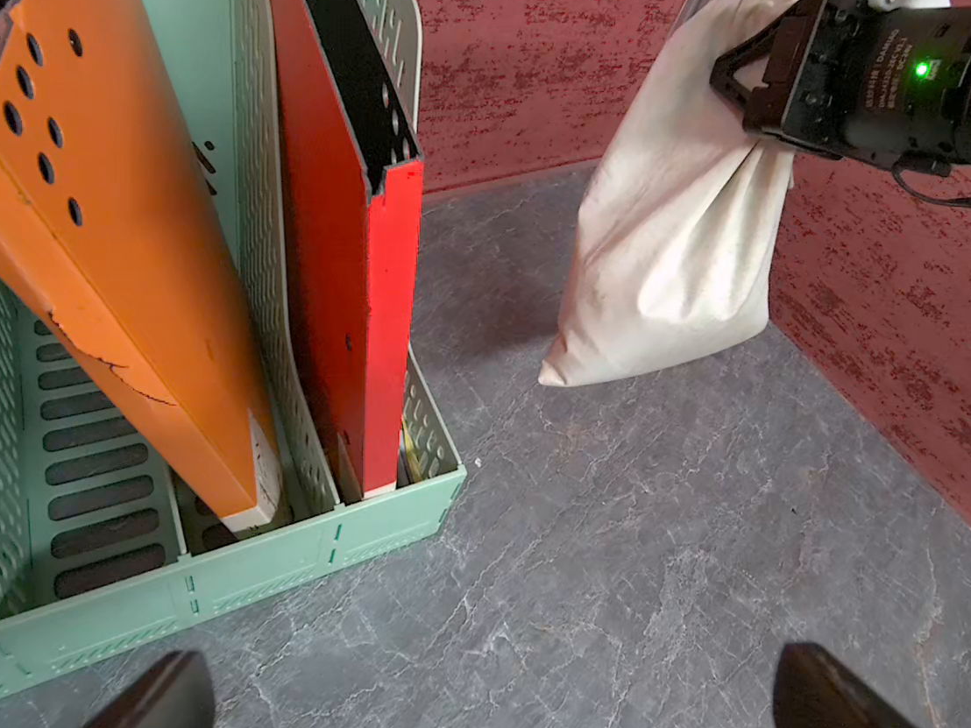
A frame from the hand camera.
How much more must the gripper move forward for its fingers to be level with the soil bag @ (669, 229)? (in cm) roughly 26.8 cm
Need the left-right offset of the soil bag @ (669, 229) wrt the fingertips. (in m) 0.102 m to the right
